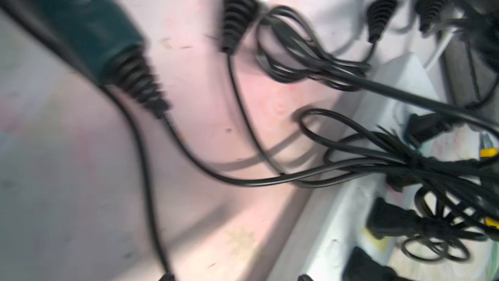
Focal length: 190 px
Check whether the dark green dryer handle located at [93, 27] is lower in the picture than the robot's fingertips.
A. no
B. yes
A
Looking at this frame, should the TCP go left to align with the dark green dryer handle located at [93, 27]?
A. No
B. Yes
B
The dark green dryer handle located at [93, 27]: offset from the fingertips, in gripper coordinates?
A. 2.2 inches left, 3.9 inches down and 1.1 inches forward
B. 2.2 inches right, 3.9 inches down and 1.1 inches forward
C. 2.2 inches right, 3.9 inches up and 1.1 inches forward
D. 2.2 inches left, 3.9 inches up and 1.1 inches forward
D
